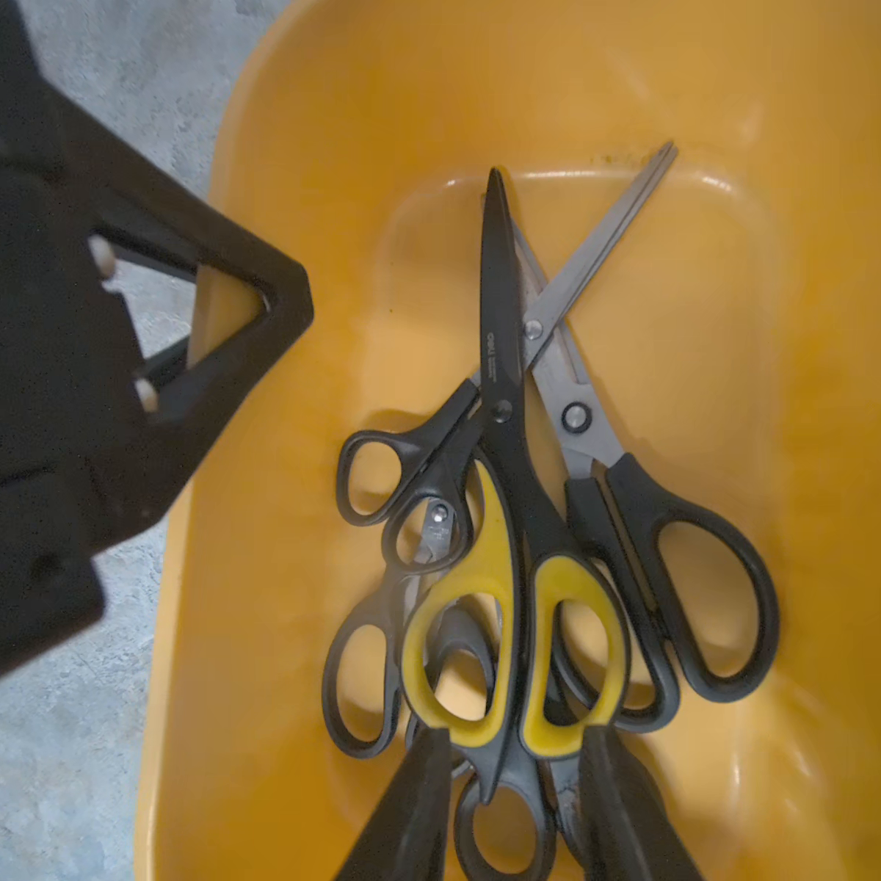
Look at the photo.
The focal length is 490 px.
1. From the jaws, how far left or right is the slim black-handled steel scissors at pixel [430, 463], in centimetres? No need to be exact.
left: 3 cm
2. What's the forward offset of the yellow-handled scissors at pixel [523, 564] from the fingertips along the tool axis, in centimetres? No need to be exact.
approximately 6 cm
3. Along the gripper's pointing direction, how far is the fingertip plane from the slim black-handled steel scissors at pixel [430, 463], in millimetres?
approximately 85 mm
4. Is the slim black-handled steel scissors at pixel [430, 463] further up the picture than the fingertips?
yes
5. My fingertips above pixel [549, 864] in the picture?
yes
